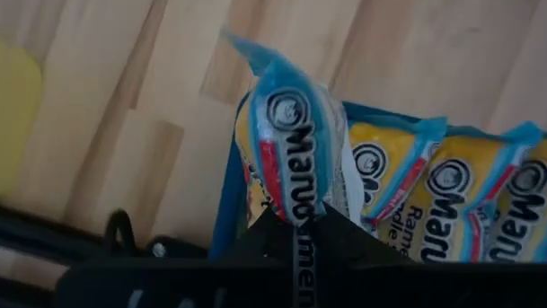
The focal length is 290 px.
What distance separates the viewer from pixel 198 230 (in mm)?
225

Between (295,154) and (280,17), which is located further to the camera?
(280,17)

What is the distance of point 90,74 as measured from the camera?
0.21 m

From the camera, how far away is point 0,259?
21.2cm

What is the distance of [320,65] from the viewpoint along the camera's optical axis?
221 millimetres

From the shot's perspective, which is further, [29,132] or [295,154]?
[29,132]

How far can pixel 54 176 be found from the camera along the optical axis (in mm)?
214

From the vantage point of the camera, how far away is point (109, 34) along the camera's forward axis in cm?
20.8

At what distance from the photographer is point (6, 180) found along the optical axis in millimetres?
211

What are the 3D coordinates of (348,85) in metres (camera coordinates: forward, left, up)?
(0.224, -0.057, 0.052)

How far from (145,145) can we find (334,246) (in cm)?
18.9

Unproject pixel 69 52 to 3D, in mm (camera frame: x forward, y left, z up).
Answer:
(207, 147, 73)

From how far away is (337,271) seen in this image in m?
0.06

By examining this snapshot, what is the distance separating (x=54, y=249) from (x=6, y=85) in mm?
121

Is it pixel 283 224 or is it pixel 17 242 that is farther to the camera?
pixel 17 242

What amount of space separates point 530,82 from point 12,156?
405 millimetres

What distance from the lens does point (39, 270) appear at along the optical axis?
0.705ft

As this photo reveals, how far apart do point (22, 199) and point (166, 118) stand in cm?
12.4

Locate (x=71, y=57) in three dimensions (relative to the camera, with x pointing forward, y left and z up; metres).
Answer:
(0.208, 0.146, 0.069)

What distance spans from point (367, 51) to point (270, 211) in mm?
183

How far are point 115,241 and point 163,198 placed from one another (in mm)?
46
